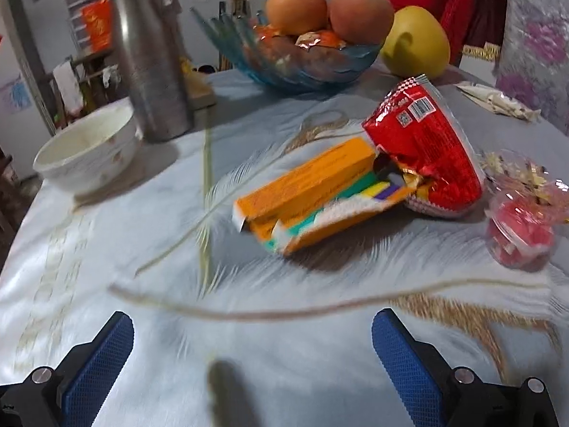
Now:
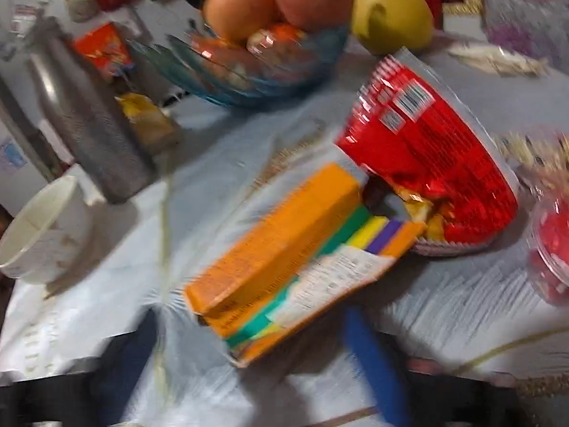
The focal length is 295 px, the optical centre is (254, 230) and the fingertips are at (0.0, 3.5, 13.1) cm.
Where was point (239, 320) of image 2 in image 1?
[278, 229]
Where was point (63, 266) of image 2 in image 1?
[105, 180]
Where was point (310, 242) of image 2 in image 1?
[336, 185]
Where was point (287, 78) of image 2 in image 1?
[321, 75]
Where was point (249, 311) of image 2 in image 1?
[286, 224]
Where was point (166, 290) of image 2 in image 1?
[211, 207]
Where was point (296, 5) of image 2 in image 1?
[344, 19]
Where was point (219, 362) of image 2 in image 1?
[257, 258]
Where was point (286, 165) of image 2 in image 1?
[315, 137]
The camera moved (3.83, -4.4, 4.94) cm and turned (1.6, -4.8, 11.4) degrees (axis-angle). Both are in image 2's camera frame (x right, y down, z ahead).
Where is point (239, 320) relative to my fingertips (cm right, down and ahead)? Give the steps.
In image 1: (278, 229)
Lens distortion: small
Without the rotation = (278, 229) rotated by (-1.6, 4.8, -11.4) degrees = (303, 230)
Parallax in y = 230 − 320 = -90 px
Pixels from centre = 230 − 230 = 0 px
Depth = (focal length × move down − pixels from centre × move ahead) / parallax = (295 × (-4.4) − 0 × 4.94) / (-90) = (-1298 − 0) / (-90) = -1298 / (-90) = 14.4 cm
Right of the camera = (x − centre x) × depth / focal length = (239 − 254) × 14.4 / 295 = -0.7 cm
Down from the camera = (y − centre y) × depth / focal length = (320 − 230) × 14.4 / 295 = 4.4 cm
Offset = (right, down, depth) − fingertips = (-0.7, 4.4, 14.4) − (0.0, 3.5, 13.1) = (-0.7, 0.9, 1.3) cm
Between the fingers? maybe
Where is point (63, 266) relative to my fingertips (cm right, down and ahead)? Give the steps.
In image 1: (105, 180)
Lens distortion: too large to triangulate
Estimated depth ≈ 21.3 cm
Right of the camera ≈ -16.3 cm
Down from the camera ≈ 3.0 cm
Offset = (right, down, depth) − fingertips = (-16.3, 3.0, 21.3) − (0.0, 3.5, 13.1) = (-16.3, -0.5, 8.2) cm
Between the fingers? no
